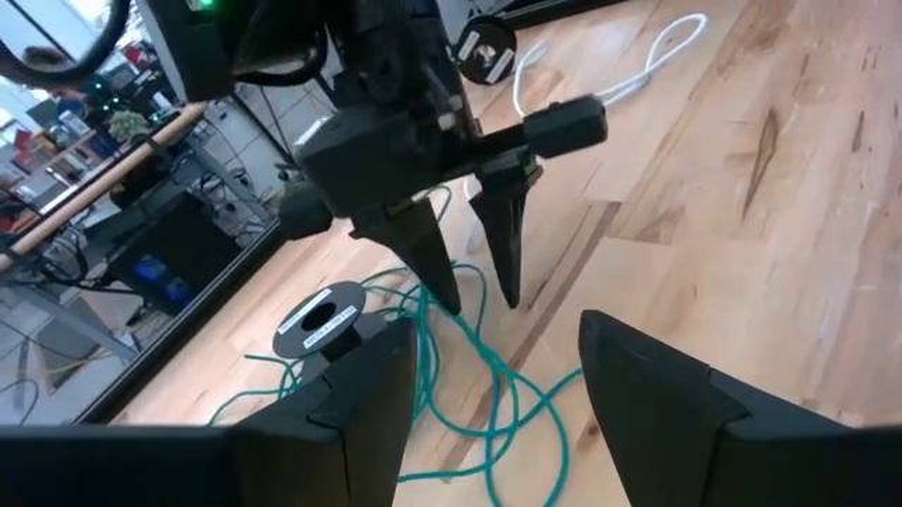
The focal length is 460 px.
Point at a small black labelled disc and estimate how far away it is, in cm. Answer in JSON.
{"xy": [486, 42], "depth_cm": 50.1}
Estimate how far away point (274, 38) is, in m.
0.191
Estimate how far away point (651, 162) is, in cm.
30.3
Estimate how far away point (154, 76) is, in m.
2.262
